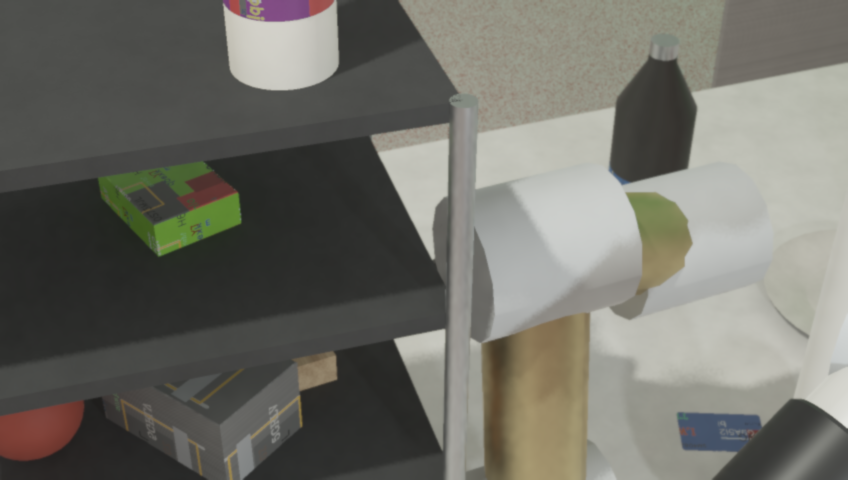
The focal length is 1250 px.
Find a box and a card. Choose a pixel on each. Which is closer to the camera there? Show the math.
Box: at (172, 204), depth ≈ 78.7 cm
Card: at (716, 431), depth ≈ 128.2 cm
Comparison: 78.7 < 128.2
Answer: box
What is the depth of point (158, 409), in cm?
81.9
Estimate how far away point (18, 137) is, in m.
0.627
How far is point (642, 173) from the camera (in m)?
1.359
